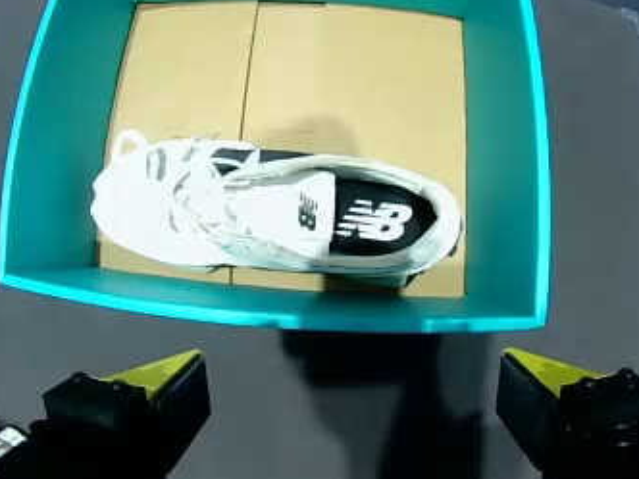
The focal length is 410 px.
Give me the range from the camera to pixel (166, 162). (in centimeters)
29.4

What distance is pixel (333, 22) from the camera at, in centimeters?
36.4

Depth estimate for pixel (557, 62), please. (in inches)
14.6

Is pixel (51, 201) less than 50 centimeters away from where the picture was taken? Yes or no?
yes

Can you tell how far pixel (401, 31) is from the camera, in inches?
14.3

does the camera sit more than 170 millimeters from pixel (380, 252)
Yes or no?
yes

